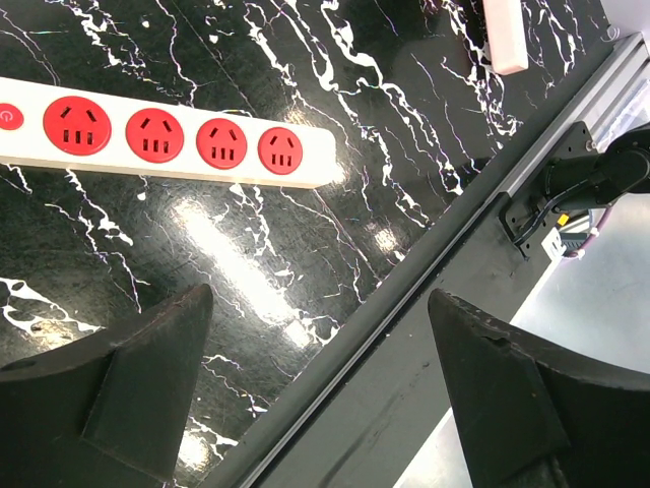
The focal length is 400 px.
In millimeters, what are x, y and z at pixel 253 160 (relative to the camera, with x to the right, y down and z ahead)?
(-55, -65, 296)

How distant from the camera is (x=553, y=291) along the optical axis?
50.4 cm

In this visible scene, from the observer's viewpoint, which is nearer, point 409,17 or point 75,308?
point 75,308

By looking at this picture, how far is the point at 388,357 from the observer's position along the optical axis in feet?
1.282

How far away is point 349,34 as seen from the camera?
365 millimetres

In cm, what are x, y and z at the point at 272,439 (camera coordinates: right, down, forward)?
(-4.7, 16.8, 34.6)

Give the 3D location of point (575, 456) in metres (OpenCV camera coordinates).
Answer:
(0.042, 0.036, 0.067)

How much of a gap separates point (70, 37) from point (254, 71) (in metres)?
0.129

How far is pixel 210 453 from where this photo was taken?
0.316m

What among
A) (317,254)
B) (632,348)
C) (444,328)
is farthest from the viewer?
(632,348)

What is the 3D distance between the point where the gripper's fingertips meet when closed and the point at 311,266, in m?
0.204

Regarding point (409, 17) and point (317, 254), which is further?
point (409, 17)

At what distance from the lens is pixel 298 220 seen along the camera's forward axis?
1.134 ft

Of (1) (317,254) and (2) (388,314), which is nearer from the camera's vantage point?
(1) (317,254)

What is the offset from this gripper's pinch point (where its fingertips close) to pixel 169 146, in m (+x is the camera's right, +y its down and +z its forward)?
(-0.105, -0.088, 0.119)

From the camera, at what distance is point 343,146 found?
0.364m

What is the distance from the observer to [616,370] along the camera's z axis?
0.253 feet

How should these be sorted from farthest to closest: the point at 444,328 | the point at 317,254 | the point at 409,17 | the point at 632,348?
1. the point at 632,348
2. the point at 409,17
3. the point at 317,254
4. the point at 444,328

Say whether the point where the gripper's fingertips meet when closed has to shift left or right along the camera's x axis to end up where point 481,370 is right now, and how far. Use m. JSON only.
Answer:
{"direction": "right", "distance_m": 0.042}

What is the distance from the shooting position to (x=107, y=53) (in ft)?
0.908

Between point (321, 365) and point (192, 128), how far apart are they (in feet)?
0.748

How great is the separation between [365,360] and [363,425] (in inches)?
2.45

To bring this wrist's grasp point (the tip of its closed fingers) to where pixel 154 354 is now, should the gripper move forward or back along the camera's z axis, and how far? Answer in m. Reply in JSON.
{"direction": "back", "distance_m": 0.050}

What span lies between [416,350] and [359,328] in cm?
7.1

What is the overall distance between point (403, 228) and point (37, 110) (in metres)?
0.306

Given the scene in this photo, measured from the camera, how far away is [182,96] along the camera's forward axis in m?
0.300
